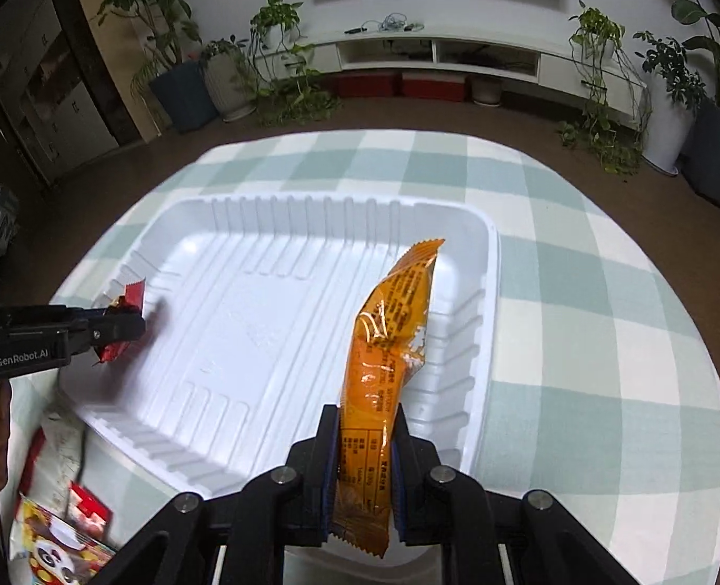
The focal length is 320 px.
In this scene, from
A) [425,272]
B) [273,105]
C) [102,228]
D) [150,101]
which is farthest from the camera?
[150,101]

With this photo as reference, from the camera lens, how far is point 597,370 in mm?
138

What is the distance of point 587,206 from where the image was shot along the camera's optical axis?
0.716ft

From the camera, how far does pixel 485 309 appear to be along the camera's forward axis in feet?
0.46

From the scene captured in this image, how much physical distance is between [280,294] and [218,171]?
0.22m

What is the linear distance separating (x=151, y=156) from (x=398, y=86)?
5.817 ft

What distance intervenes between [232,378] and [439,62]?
66.94 inches

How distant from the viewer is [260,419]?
6.05 inches

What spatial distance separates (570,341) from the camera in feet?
0.50

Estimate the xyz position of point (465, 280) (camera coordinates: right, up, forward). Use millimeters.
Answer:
(60, 8, 179)

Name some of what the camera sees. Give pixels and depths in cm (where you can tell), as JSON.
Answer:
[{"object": "low white TV cabinet", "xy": [466, 57]}, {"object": "panda-print bag", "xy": [58, 562]}, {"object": "red-and-white packet", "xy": [89, 504]}, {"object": "long orange snack packet", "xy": [387, 352], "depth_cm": 10.8}]

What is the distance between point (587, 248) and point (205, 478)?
0.901 ft

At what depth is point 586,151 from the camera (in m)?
1.10

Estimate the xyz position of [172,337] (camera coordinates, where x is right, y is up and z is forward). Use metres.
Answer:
(-0.131, -0.028, 0.198)

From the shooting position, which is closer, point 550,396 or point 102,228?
point 550,396

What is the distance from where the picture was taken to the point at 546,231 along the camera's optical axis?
0.20 metres

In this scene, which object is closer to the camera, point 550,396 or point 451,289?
point 550,396

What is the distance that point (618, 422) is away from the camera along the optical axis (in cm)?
11.9
